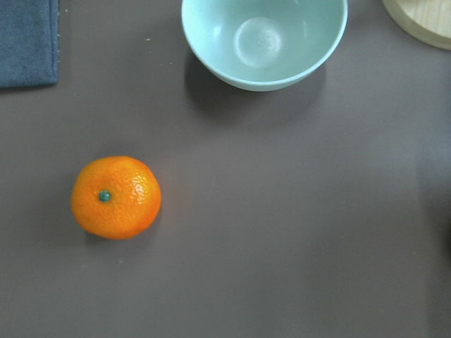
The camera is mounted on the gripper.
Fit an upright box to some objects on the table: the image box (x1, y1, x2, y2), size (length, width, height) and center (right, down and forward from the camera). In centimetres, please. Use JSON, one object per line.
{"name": "orange tangerine", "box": [71, 156, 161, 239], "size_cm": [6.5, 6.3, 5.5], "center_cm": [-8.8, 2.5, 28.0]}

